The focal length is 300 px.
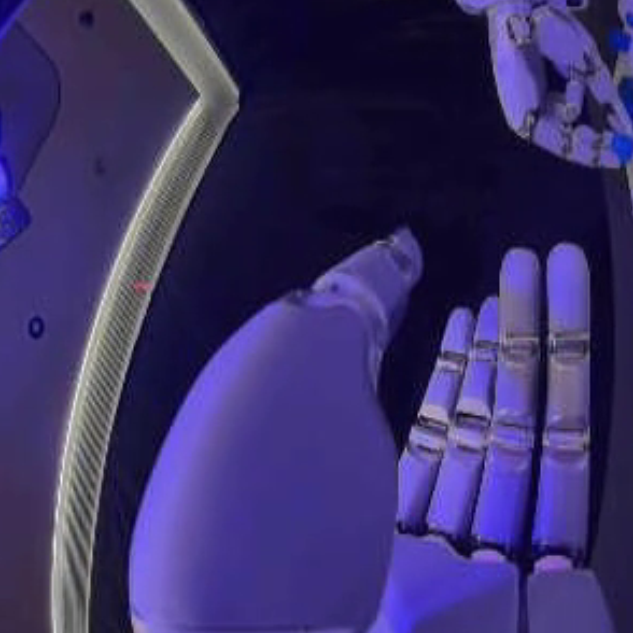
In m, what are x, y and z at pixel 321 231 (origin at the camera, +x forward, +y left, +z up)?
(0.972, -0.015, 0.229)

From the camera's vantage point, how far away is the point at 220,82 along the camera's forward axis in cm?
169.7

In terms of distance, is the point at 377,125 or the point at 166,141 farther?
the point at 166,141

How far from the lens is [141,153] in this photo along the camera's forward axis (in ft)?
4.504

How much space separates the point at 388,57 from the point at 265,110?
69.1 centimetres

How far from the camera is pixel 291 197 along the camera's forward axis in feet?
3.623

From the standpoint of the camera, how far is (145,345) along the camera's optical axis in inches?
47.68

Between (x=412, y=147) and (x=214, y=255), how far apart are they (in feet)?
2.747

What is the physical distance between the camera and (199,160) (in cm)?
154.8

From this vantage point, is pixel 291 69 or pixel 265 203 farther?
pixel 291 69

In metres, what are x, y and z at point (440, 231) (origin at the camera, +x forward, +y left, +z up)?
(0.771, -0.345, 0.202)

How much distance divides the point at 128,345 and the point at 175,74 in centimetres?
133.1

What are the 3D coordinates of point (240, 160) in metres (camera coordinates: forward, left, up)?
(1.410, 0.398, 0.634)

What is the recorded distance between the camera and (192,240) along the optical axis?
1.322 metres

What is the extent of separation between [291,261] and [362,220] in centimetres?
25.8

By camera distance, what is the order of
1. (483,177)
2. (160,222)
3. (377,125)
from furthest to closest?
1. (160,222)
2. (377,125)
3. (483,177)

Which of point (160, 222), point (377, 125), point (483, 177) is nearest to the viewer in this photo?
point (483, 177)

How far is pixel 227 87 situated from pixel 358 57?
91.8 cm

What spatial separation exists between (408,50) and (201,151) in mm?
1173

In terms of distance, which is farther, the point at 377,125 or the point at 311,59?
the point at 311,59

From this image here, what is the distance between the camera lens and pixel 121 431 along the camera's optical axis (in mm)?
1102

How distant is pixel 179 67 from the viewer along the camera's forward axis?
153.5cm

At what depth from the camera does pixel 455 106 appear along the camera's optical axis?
2.961 feet
